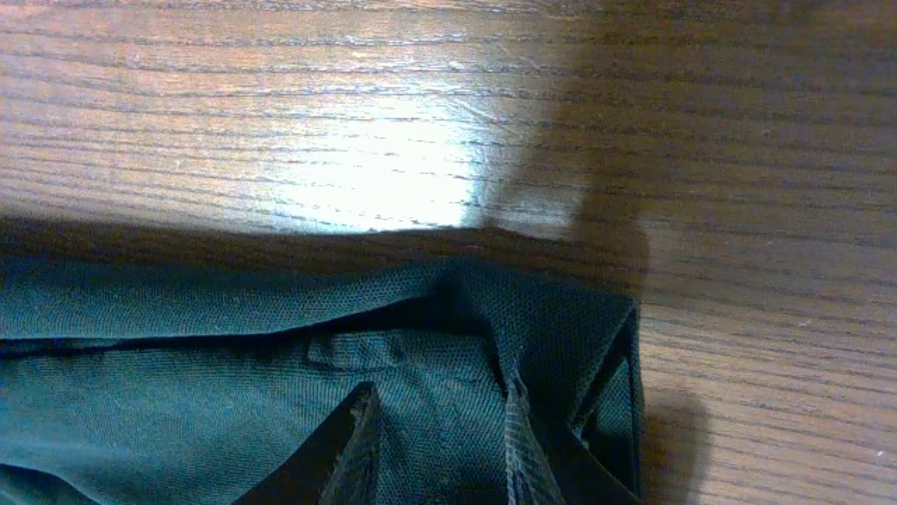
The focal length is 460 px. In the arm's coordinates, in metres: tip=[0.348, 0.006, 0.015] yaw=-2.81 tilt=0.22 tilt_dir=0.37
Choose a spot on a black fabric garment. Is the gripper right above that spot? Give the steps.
Black fabric garment: pixel (182, 369)
Where the gripper would land: (455, 379)
Error right in the picture ≈ -0.080 m
Error up in the picture ≈ -0.013 m (as if seen from straight overhead; perspective puts the point's pixel above the landing spot)
Picture right, in the arm's axes = (cos(yaw), sin(yaw)) = (cos(-2.81), sin(-2.81)) = (-0.946, -0.326)
Picture up, in the arm's axes = (-sin(yaw), cos(yaw)) = (0.326, -0.946)
Move = error right × picture right + error up × picture up = -0.080 × (-0.946, -0.326) + (-0.013) × (0.326, -0.946) = (0.071, 0.038) m
New position = tip + move = (0.348, 0.006) + (0.071, 0.038) = (0.419, 0.044) m
Length of the move = √(0.071² + 0.038²) = 0.081 m
Lined up (within 0.02 m)? 0.081 ≥ 0.02, so no
